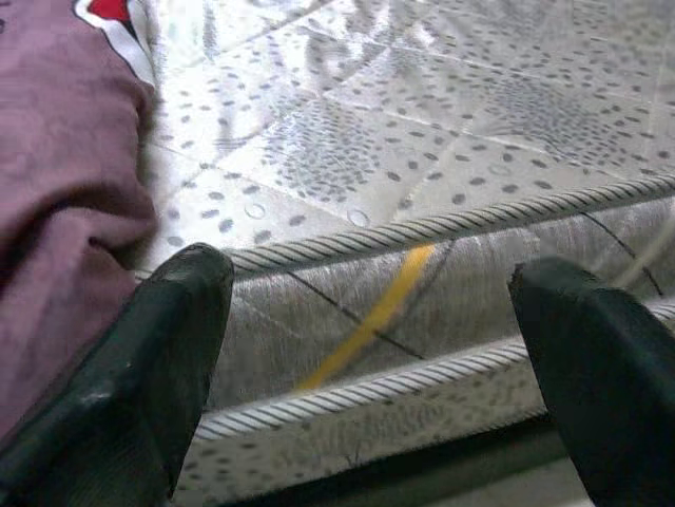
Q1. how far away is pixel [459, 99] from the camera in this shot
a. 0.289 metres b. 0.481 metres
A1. a

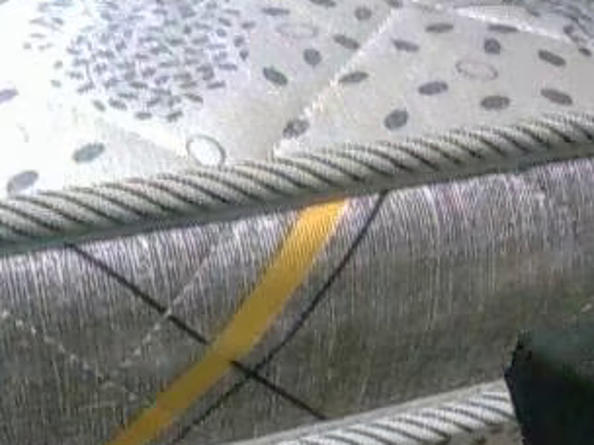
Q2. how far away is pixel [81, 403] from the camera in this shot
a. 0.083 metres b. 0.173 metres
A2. b

